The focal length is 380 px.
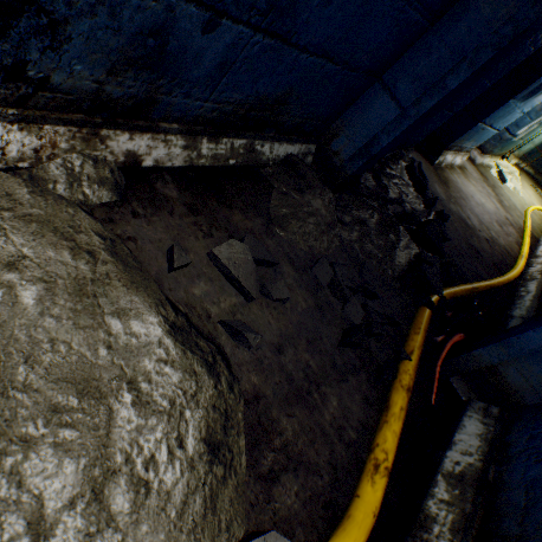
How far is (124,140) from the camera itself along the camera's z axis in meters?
1.25

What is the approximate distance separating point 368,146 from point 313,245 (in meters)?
0.65

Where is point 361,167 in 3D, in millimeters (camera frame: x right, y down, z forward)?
(500, -593, 2135)

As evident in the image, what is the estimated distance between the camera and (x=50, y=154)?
1.07 metres

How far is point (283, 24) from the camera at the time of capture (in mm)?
1215

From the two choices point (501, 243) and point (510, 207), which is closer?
point (501, 243)

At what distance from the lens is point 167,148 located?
1.41m

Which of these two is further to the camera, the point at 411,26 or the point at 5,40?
the point at 411,26

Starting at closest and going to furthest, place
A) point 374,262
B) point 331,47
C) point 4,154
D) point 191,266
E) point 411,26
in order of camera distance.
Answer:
point 4,154 < point 191,266 < point 331,47 < point 411,26 < point 374,262

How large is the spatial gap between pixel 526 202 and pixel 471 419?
7.50 m

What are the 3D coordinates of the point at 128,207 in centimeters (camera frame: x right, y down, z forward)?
(-50, -22, 126)

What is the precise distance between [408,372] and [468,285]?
141 centimetres

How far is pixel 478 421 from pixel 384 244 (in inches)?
38.5

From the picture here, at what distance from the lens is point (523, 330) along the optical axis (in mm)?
1879

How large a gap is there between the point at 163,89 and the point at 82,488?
3.67 feet

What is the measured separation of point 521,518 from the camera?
1.32 metres

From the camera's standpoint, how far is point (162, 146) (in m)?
1.39

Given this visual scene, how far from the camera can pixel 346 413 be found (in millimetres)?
1484

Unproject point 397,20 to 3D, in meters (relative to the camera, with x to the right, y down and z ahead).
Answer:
(0.53, -1.07, 1.56)

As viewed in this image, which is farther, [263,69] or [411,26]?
[411,26]

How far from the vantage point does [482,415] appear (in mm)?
1952

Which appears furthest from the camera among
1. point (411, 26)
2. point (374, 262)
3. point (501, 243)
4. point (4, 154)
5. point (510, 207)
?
point (510, 207)

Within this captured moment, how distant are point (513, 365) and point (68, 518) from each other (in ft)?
6.35
